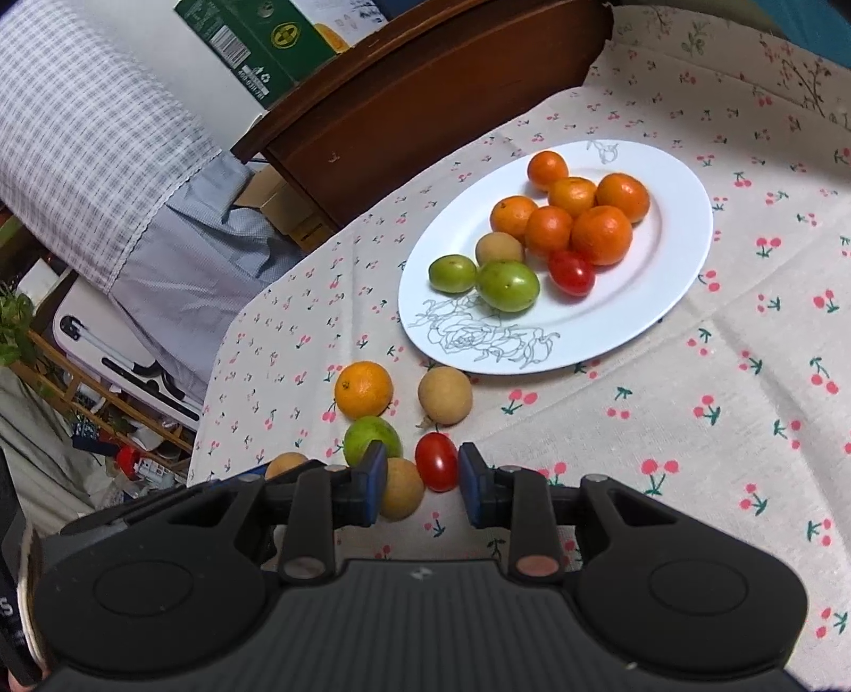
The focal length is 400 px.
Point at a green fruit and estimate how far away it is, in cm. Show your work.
Position in the image: (509, 287)
Edge pixels: (508, 260), (508, 312)
Span in the image = 312 − 260 = 52 px
Real span ≈ 2.7 cm
Depth = focal length × real span / span in the image = 400 × 2.7 / 52 = 20.8 cm
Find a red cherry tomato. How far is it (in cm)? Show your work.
Position in the image: (435, 455)
Edge pixels: (436, 432), (436, 491)
Span in the image = 491 − 432 = 59 px
Real span ≈ 2.7 cm
Depth = focal length × real span / span in the image = 400 × 2.7 / 59 = 18.3 cm
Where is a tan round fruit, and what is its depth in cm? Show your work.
Position in the image: (444, 393)
Edge pixels: (431, 369), (461, 420)
Span in the image = √((461 − 431)² + (420 − 369)²) = 59 px
Real span ≈ 2.8 cm
Depth = focal length × real span / span in the image = 400 × 2.8 / 59 = 19.0 cm
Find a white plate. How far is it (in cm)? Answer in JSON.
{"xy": [462, 332], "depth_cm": 21.1}
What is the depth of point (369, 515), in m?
0.097
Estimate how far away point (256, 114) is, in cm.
71.9
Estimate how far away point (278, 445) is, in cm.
27.2
